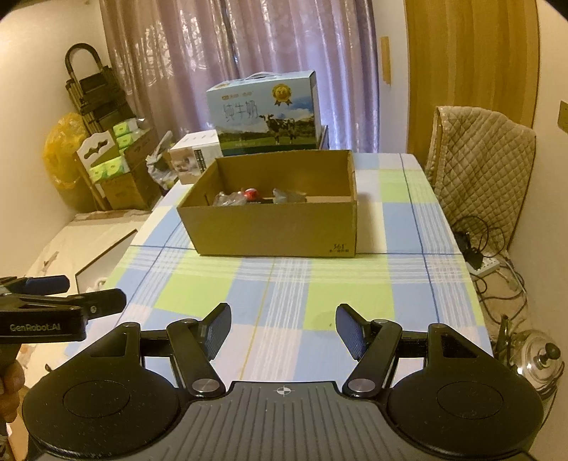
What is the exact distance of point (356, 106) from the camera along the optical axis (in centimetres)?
141.0

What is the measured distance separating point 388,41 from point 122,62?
1.901 metres

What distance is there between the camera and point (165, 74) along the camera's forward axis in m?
1.456

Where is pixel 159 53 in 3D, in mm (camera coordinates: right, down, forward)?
(-860, -1338, 1329)

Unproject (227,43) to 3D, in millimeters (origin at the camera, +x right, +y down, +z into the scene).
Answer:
(-342, -1227, 1236)

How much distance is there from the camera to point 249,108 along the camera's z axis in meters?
0.607

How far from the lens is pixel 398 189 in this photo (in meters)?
0.644

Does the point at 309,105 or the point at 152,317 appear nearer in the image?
the point at 152,317

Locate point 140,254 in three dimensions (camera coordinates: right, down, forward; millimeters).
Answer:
(-363, 21, 602)

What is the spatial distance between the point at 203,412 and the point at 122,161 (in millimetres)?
1431

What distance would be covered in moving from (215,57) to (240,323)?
166.7 cm

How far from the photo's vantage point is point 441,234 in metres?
0.503

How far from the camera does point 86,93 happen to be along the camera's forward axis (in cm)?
128.1

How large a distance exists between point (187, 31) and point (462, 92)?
5.298ft

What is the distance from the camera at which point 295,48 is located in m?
1.280

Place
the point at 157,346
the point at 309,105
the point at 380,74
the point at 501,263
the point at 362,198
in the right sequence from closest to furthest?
the point at 157,346, the point at 309,105, the point at 362,198, the point at 501,263, the point at 380,74

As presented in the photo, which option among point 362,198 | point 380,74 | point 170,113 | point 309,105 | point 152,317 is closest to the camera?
point 152,317

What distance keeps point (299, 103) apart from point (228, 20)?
121.3 centimetres

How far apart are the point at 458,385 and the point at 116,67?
244.5 centimetres

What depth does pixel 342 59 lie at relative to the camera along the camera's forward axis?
1241 millimetres

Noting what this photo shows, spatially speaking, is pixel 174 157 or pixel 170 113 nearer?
pixel 174 157

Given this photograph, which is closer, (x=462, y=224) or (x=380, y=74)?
(x=462, y=224)

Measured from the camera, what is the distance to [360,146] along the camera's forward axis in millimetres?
1593
